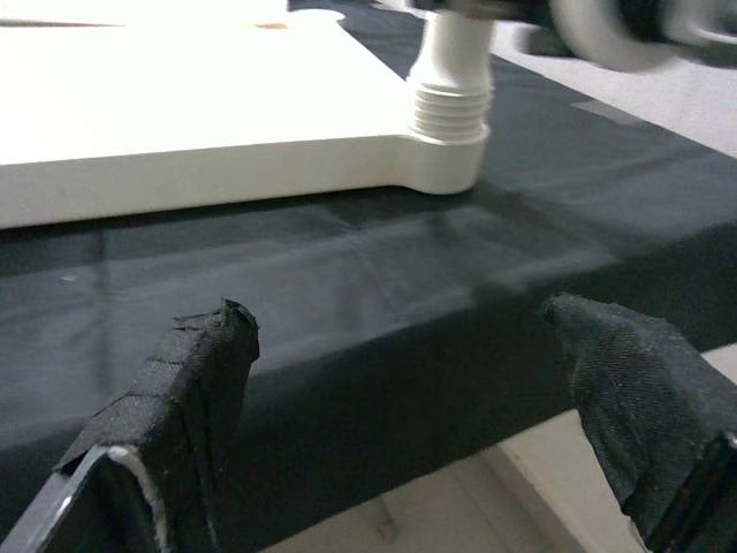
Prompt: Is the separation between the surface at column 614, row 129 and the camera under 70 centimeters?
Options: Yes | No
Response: Yes

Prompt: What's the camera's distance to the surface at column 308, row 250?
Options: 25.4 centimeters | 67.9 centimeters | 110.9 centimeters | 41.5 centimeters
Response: 25.4 centimeters

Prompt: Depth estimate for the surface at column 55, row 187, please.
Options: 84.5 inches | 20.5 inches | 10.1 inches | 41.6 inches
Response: 10.1 inches

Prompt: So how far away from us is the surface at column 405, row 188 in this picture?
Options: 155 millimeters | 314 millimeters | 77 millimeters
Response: 314 millimeters

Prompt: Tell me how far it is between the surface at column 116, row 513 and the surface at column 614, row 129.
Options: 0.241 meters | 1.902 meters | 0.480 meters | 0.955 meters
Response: 0.480 meters

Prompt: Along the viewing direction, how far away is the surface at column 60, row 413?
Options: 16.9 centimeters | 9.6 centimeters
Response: 16.9 centimeters

